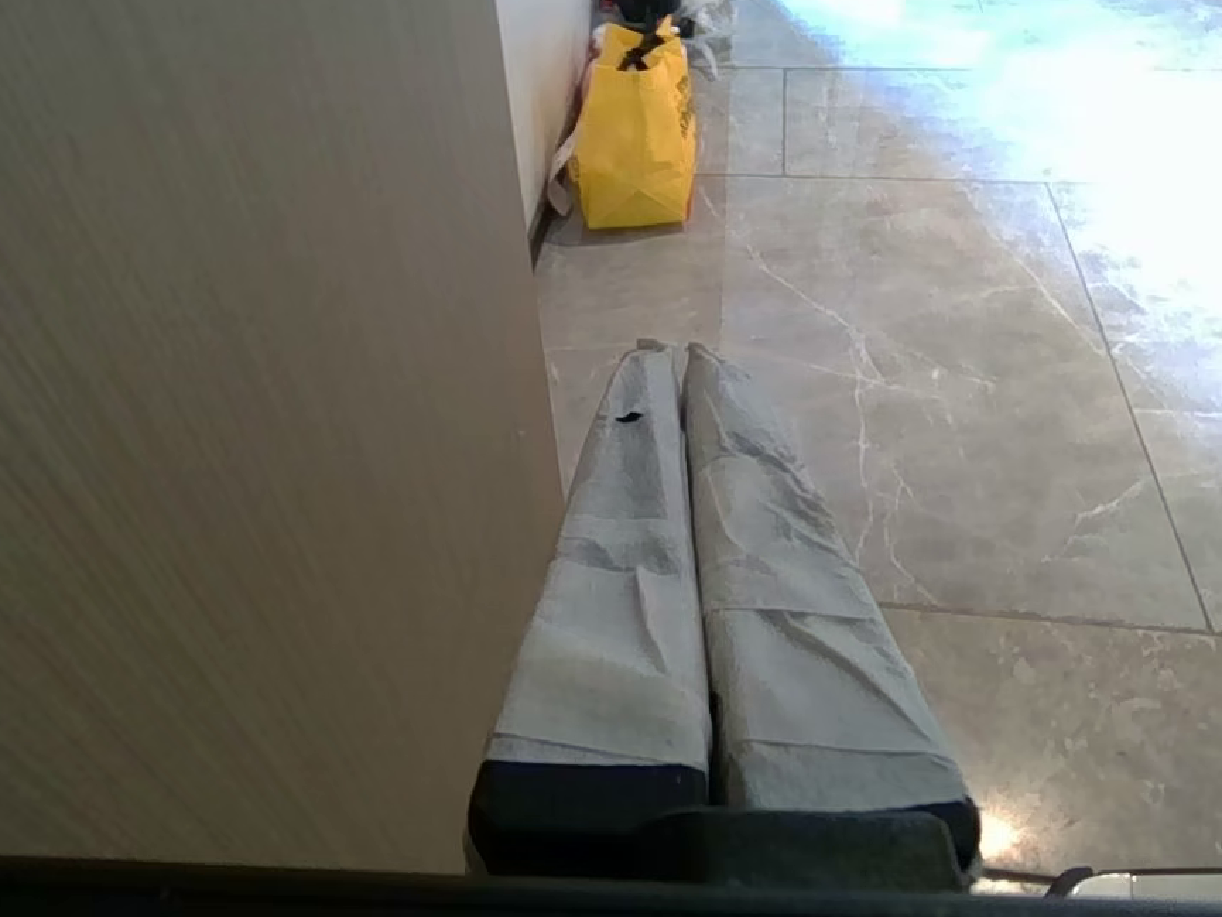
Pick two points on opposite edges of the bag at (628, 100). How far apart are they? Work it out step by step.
Physical size ~ 30.1 cm
Opposite edges: (621, 27), (640, 226)
Size in the image = sqrt((640 - 621)**2 + (226 - 27)**2) = 200 px
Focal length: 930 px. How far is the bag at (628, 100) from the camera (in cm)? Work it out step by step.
Depth = focal length * physical size / size in the image = 930 * 30.1 / 200 = 140.0 cm
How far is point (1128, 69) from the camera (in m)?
1.712
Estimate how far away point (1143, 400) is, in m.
1.095
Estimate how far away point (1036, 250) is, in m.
1.323
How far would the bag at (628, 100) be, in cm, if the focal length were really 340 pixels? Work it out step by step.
Depth = focal length * physical size / size in the image = 340 * 30.1 / 200 = 51.2 cm
